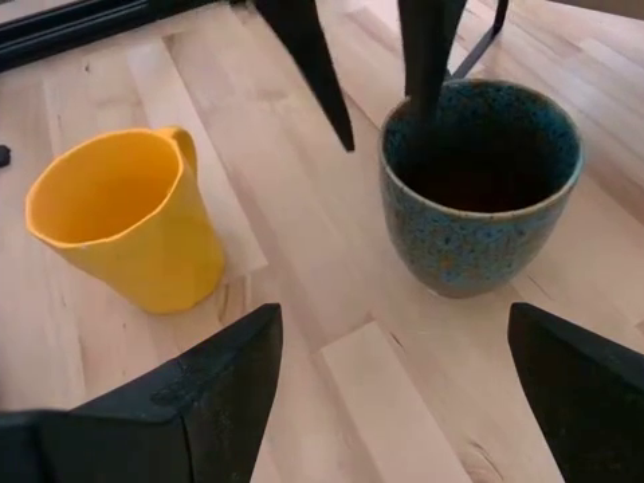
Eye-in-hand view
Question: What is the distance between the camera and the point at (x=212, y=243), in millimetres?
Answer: Estimated at 307 mm.

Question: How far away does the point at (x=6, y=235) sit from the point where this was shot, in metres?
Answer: It's about 0.383 m away.

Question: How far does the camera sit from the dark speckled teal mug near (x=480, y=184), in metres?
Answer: Its depth is about 0.276 m.

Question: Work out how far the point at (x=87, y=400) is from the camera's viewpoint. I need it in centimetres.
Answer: It's roughly 28.5 cm from the lens.

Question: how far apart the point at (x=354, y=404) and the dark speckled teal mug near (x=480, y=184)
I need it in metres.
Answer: roughly 0.160 m

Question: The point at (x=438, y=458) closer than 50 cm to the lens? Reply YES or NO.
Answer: YES.

